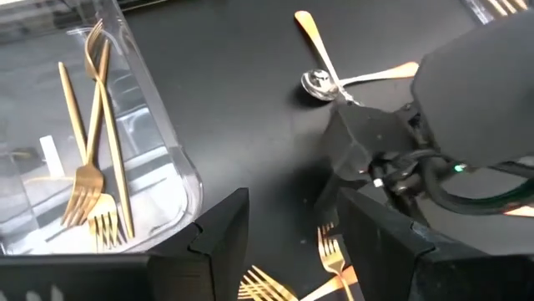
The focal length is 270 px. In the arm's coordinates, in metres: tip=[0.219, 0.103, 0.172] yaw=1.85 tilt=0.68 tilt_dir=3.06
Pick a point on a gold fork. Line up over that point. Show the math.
Gold fork: at (262, 288)
Where the gripper would land: (232, 219)
Error right in the image ~ 0.031 m
Error up in the image ~ -0.066 m
Image right, in the arm's axes = (cos(yaw), sin(yaw)) = (cos(1.85), sin(1.85)) = (-0.276, 0.961)
Image up, in the arm's axes = (-sin(yaw), cos(yaw)) = (-0.961, -0.276)
Move = error right * image right + error up * image up = 0.031 * (-0.276, 0.961) + (-0.066) * (-0.961, -0.276) = (0.055, 0.048) m
New position = tip + move = (0.219, 0.103) + (0.055, 0.048) = (0.274, 0.151) m
Length of the move = sqrt(0.055**2 + 0.048**2) = 0.073 m
Already lined up (within 0.02 m)? 0.073 >= 0.02, so no
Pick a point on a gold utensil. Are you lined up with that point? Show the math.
Gold utensil: at (330, 254)
Where the gripper would land: (232, 219)
Error right in the image ~ 0.108 m
Error up in the image ~ -0.037 m
Image right, in the arm's axes = (cos(yaw), sin(yaw)) = (cos(1.85), sin(1.85)) = (-0.276, 0.961)
Image up, in the arm's axes = (-sin(yaw), cos(yaw)) = (-0.961, -0.276)
Move = error right * image right + error up * image up = 0.108 * (-0.276, 0.961) + (-0.037) * (-0.961, -0.276) = (0.006, 0.114) m
New position = tip + move = (0.219, 0.103) + (0.006, 0.114) = (0.225, 0.217) m
Length of the move = sqrt(0.006**2 + 0.114**2) = 0.114 m
Lined up (within 0.02 m)? 0.114 >= 0.02, so no
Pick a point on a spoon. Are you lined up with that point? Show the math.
Spoon: at (321, 88)
Where the gripper would land: (232, 219)
Error right in the image ~ 0.096 m
Error up in the image ~ 0.149 m
Image right, in the arm's axes = (cos(yaw), sin(yaw)) = (cos(1.85), sin(1.85)) = (-0.276, 0.961)
Image up, in the arm's axes = (-sin(yaw), cos(yaw)) = (-0.961, -0.276)
Move = error right * image right + error up * image up = 0.096 * (-0.276, 0.961) + 0.149 * (-0.961, -0.276) = (-0.170, 0.051) m
New position = tip + move = (0.219, 0.103) + (-0.170, 0.051) = (0.049, 0.154) m
Length of the move = sqrt((-0.170)**2 + 0.051**2) = 0.177 m
Lined up (within 0.02 m)? 0.177 >= 0.02, so no
